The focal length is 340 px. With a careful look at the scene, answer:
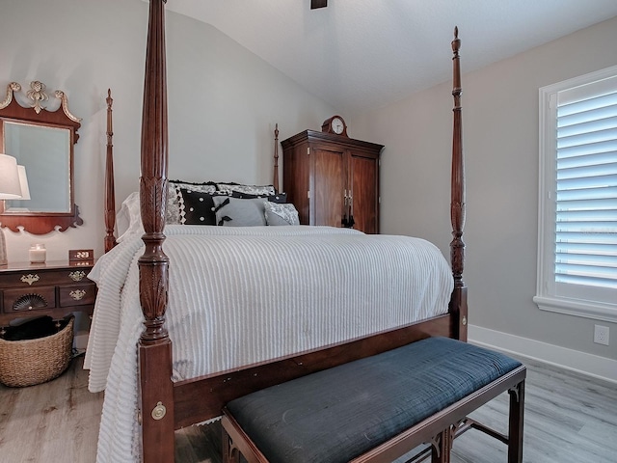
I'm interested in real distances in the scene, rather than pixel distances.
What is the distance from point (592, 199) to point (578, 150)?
360mm

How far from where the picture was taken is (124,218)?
2.71 meters

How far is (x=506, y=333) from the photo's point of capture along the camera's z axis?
282 cm

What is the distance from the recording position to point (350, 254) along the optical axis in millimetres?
1425

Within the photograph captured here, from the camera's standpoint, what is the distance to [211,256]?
111 cm

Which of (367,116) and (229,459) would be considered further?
(367,116)

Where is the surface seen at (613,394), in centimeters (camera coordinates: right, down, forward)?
(187, 100, 205)

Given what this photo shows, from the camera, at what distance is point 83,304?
2.34m

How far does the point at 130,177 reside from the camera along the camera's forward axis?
2.91 metres

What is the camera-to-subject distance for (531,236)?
8.68 feet

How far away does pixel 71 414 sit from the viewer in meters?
1.83

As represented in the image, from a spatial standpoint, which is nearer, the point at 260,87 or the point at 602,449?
the point at 602,449

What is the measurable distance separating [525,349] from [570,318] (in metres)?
0.43

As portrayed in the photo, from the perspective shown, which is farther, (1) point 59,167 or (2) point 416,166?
(2) point 416,166

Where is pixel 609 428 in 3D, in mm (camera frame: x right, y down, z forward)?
(1523, 997, 1696)

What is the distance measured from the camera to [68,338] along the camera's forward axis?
7.74 feet

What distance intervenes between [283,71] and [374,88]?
39.8 inches

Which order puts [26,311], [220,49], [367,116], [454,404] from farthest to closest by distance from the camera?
1. [367,116]
2. [220,49]
3. [26,311]
4. [454,404]

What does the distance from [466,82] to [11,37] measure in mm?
3682

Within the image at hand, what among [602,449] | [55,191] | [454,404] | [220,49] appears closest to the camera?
[454,404]

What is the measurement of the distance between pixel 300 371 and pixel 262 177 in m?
2.63

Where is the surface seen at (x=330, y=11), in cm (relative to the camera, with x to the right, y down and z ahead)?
(18, -184, 280)

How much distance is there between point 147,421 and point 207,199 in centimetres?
185
